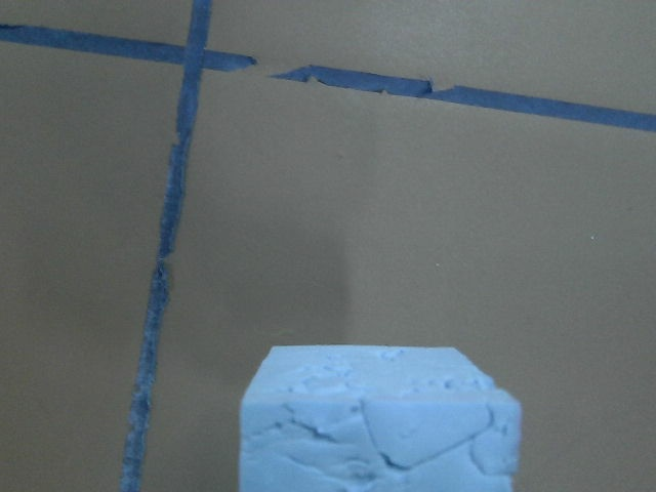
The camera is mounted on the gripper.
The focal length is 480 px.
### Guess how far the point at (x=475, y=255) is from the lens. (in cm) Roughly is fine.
25 cm

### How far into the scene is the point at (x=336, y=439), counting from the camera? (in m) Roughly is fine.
0.11 m

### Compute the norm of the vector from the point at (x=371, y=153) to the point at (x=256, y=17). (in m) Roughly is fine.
0.09 m

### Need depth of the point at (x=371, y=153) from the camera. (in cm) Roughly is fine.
25 cm

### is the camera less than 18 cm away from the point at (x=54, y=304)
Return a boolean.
false

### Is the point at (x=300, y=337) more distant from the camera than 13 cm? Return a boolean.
true

